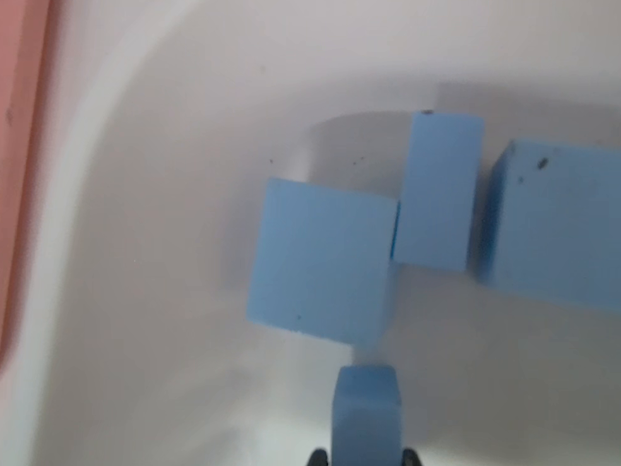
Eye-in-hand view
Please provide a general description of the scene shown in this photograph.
The photograph looks down into a white container with a rounded corner, which holds several blue blocks. Three of the blocks sit close to one another, and another narrow block is at the bottom edge of the view, between two dark tips that appear to belong to the gripper.
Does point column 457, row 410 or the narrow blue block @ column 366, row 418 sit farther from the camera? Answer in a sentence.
Of point column 457, row 410 and the narrow blue block @ column 366, row 418, the camera is farther from point column 457, row 410.
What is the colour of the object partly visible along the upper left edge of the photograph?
Pinkish red.
